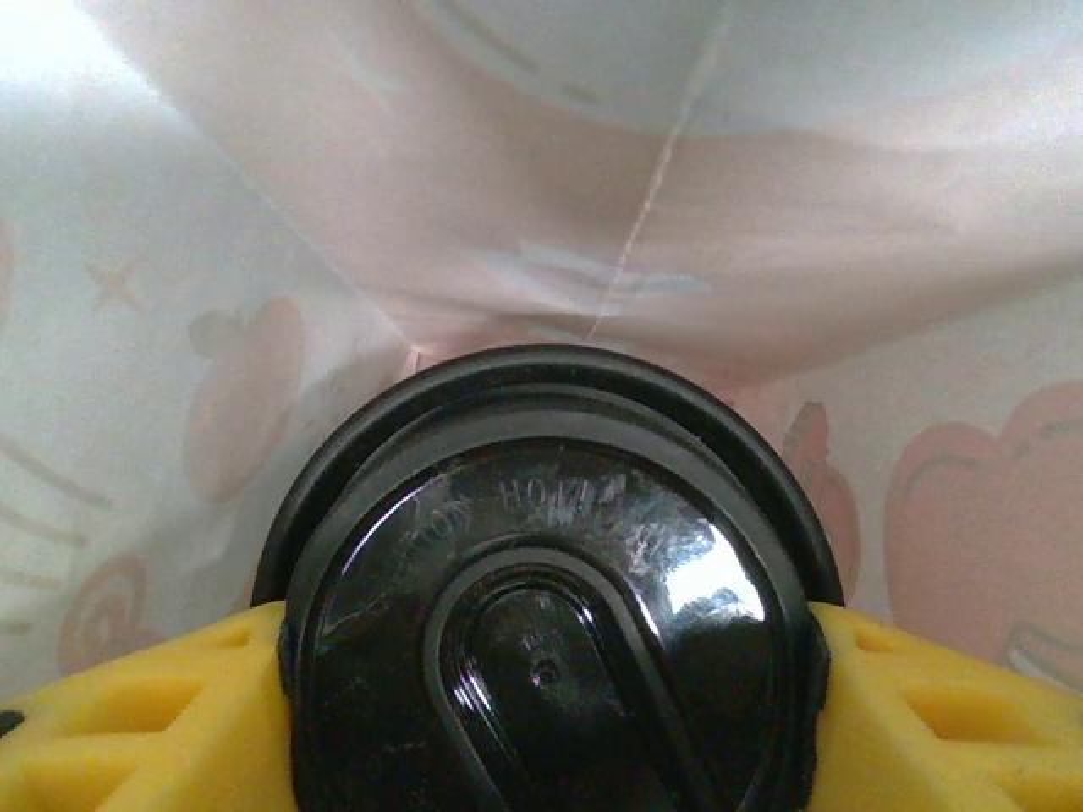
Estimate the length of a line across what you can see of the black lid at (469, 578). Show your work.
True span: about 8.0 cm
Edges: (258, 578), (836, 578)
Span in the image = 836 - 258 = 578 px
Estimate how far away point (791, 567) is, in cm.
8.2
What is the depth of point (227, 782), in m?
0.07
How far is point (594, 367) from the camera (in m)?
0.09
